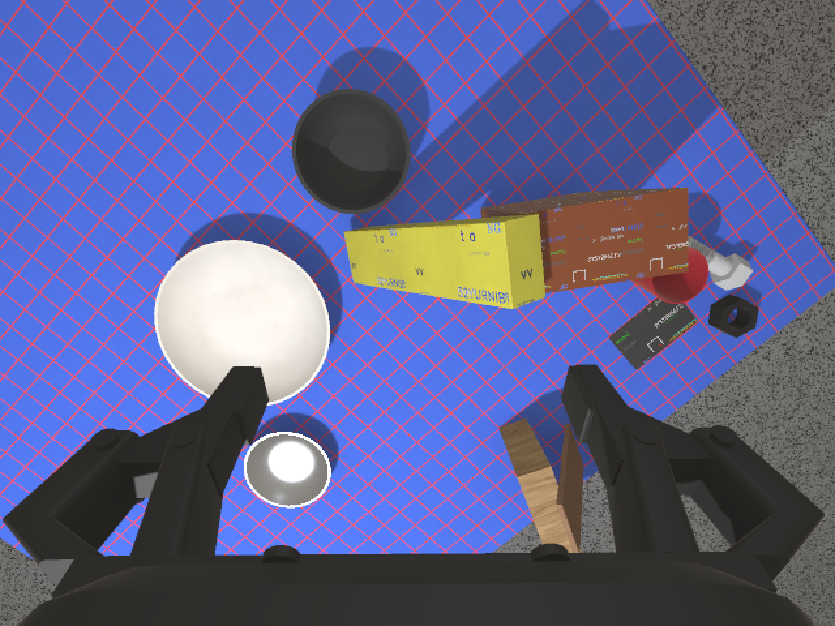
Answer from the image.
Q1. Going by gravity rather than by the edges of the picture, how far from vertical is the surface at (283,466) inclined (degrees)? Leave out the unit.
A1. 90

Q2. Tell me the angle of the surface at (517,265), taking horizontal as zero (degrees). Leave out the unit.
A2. 33

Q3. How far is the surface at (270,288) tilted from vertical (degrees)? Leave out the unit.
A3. 89

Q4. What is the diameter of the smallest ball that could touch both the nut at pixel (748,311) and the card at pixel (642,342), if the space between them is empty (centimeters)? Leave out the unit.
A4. 1.3

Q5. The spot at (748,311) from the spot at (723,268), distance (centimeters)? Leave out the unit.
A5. 6.3

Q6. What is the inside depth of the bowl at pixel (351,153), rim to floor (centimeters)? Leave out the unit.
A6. 4.9

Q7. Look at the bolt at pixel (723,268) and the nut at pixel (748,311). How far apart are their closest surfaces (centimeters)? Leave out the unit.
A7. 1.4

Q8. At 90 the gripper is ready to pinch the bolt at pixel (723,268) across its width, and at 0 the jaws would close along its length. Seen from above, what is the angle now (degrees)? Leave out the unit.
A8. 28

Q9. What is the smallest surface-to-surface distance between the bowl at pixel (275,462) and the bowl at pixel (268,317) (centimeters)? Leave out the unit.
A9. 4.0

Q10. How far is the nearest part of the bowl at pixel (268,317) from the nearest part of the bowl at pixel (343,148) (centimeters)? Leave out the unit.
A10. 6.5

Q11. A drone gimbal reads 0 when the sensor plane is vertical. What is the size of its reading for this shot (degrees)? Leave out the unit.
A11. 75

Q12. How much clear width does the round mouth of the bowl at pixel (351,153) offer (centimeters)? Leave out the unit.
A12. 9.9

